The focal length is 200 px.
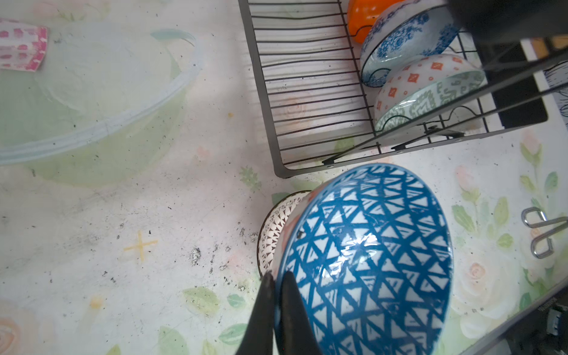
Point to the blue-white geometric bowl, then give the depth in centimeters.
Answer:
[367, 261], 15.0 centimeters

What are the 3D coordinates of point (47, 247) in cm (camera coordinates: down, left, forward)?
(6.8, 24.4, 20.8)

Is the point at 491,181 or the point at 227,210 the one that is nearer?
the point at 227,210

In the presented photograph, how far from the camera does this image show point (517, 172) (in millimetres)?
381

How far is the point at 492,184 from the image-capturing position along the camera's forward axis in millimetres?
363

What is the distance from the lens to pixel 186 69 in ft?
0.86

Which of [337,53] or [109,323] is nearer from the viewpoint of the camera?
[109,323]

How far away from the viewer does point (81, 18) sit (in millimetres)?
238

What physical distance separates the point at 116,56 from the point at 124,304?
0.889 feet

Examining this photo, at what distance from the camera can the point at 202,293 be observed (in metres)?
0.24

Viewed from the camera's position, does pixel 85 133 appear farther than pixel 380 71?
No

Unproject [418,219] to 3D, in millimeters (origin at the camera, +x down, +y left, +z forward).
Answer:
(26, -90, 141)

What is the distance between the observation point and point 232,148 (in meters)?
0.26

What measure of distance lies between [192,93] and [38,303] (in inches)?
10.18

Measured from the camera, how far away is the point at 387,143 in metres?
0.32

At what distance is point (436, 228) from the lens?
0.452 feet

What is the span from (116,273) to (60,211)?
3.36 inches

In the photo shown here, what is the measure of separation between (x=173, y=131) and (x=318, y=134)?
191 mm
